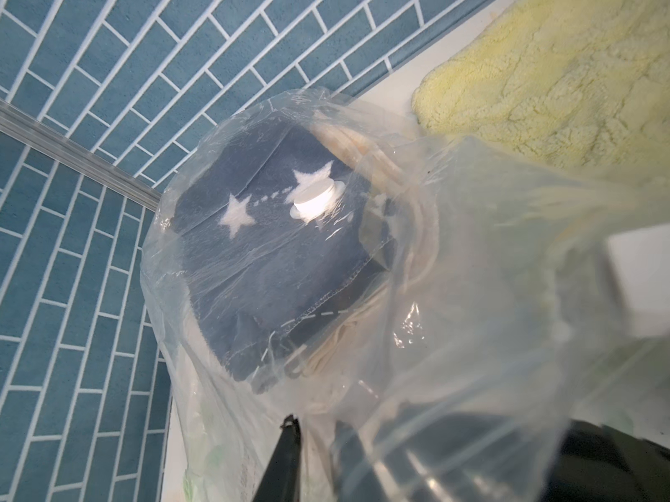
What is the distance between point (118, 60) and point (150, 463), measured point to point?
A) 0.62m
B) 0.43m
A)
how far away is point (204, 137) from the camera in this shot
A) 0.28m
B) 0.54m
B)
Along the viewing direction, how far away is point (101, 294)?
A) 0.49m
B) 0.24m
A)
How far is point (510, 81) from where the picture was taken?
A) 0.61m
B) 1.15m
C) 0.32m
C)
